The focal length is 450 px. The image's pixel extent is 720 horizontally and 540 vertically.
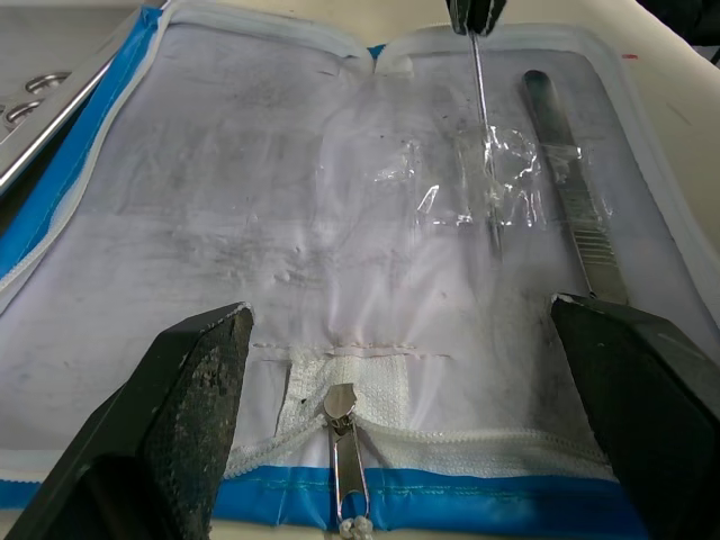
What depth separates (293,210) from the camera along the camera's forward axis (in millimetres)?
126

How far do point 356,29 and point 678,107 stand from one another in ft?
0.432

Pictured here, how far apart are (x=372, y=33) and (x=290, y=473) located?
0.182 metres

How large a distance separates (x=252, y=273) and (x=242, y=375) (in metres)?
0.030

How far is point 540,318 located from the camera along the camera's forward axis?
102 millimetres

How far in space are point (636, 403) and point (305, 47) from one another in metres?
0.179

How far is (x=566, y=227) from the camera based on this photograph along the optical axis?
11.7 centimetres

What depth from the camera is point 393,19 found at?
20.2cm

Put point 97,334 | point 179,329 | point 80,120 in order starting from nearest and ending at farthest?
1. point 179,329
2. point 97,334
3. point 80,120

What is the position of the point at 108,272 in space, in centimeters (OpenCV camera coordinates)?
(-6.6, 0.1, 11.6)

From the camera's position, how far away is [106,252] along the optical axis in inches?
4.72

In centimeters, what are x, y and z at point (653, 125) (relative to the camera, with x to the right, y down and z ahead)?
(9.6, -4.7, 14.4)

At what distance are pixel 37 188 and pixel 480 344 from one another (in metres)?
0.129

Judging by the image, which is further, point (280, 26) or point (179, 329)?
point (280, 26)

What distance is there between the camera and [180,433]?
0.063 metres

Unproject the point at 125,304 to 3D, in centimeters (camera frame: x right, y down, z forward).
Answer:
(-5.9, 0.9, 11.0)

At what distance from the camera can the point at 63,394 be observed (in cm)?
9.5

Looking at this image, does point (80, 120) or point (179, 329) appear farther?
point (80, 120)

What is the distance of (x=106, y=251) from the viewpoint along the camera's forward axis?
120mm

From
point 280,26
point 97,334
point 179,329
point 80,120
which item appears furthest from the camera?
point 280,26

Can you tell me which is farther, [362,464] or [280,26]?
[280,26]

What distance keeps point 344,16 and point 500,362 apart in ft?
0.600

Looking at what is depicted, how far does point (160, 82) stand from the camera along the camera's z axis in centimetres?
16.9
